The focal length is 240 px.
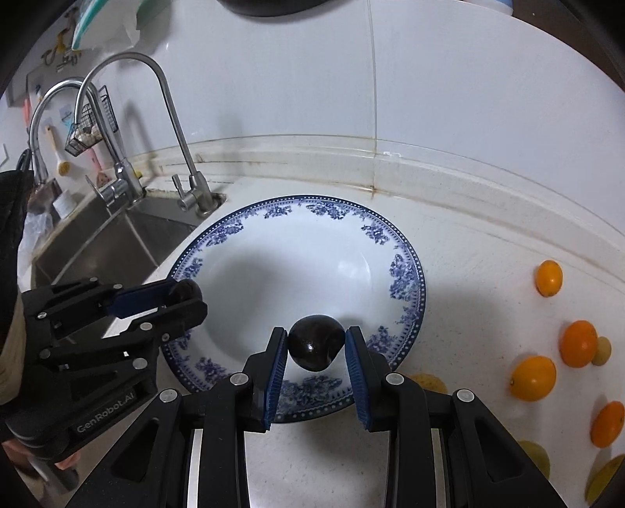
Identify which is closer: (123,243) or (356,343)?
(356,343)

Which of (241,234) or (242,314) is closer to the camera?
(242,314)

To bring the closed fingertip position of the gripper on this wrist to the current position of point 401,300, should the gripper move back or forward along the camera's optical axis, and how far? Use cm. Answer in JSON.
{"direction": "forward", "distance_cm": 3.2}

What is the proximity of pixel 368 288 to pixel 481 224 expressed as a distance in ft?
0.557

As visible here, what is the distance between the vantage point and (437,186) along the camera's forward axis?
23.7 centimetres

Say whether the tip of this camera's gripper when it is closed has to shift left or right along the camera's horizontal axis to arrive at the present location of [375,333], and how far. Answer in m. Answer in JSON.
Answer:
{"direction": "right", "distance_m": 0.037}

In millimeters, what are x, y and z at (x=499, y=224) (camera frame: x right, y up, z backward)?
(216, 52, -220)

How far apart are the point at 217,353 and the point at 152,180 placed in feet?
1.657

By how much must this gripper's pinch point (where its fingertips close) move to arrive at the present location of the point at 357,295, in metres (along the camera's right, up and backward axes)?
(0.029, 0.017, -0.046)

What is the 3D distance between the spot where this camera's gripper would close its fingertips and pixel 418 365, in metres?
0.071

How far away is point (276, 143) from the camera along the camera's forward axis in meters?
0.300

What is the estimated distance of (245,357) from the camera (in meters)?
0.151

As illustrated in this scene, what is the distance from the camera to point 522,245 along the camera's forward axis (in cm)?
19.7

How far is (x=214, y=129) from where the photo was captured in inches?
12.69

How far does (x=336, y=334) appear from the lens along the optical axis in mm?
115

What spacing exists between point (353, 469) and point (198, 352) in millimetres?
128

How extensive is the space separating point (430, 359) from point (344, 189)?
0.724 feet

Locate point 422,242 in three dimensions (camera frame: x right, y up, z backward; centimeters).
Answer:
(10.1, 2.5, -21.3)

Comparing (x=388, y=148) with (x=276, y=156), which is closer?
(x=388, y=148)

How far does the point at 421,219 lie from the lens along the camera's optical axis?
0.777ft

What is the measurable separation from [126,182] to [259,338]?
485mm

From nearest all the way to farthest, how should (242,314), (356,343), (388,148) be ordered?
(356,343)
(242,314)
(388,148)

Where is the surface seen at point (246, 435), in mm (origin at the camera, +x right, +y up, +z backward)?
(-42, -102, -117)

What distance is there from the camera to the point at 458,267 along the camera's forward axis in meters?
0.187

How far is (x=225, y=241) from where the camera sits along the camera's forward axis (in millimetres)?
230

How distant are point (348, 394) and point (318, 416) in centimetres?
2.1

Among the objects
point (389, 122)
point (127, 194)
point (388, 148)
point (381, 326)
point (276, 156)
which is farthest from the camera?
point (127, 194)
